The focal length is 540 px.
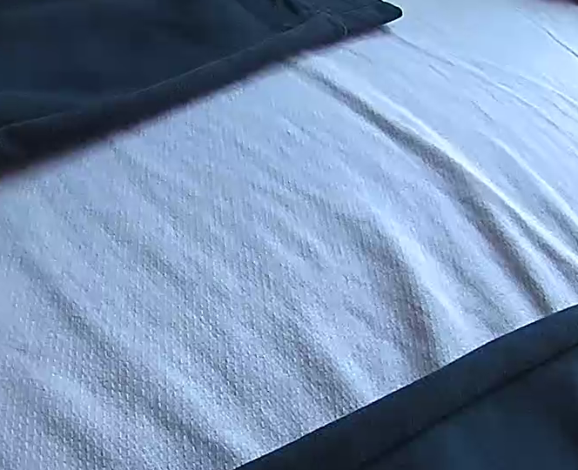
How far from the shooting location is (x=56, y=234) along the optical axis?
164 millimetres

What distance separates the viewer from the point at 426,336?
158 millimetres

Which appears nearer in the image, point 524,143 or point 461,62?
point 524,143

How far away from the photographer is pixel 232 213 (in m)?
0.18

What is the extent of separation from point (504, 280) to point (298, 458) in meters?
0.10

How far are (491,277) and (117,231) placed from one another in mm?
127

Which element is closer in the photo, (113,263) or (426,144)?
(113,263)

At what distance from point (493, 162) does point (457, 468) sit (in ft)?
0.47

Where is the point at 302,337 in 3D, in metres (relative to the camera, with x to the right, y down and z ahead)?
(0.004, 0.029, 0.151)

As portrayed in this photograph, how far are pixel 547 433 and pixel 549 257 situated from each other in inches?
3.05

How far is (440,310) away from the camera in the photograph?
6.51 inches

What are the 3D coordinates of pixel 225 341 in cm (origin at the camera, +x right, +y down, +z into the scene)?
(-1.8, 2.9, 14.6)

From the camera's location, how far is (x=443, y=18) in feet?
1.06

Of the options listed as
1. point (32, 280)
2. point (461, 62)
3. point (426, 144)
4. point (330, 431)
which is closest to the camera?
point (330, 431)

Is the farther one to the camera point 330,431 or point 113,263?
point 113,263

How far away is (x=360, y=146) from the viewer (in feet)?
0.70

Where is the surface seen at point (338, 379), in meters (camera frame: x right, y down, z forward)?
(0.014, 0.039, 0.144)

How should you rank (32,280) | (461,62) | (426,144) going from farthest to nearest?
(461,62) > (426,144) > (32,280)

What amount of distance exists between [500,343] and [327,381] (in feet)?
0.19

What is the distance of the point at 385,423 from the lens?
5.15 inches

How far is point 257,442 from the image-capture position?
0.419 ft

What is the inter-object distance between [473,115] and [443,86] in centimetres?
2.3

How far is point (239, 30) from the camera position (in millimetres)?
255
